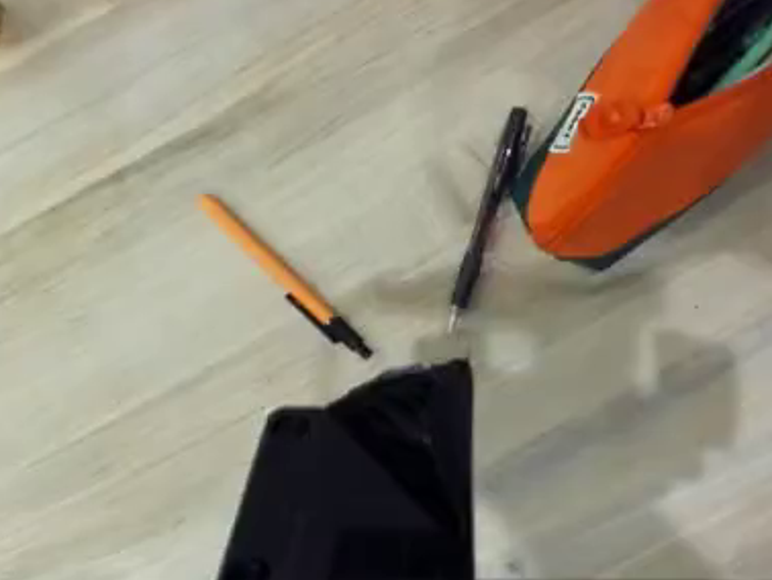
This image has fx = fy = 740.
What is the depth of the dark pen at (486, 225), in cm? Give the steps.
Actual size ≈ 13.7 cm
Edge pixels: (456, 324), (523, 110)
Size in pixels = √((523 - 456)² + (324 - 110)²) = 224 px
Distance from the camera = focal length × actual size / size in pixels = 740 × 13.7 / 224 = 45.3 cm
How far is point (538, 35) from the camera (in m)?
0.462
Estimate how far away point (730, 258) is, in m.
0.457
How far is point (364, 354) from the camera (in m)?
0.459
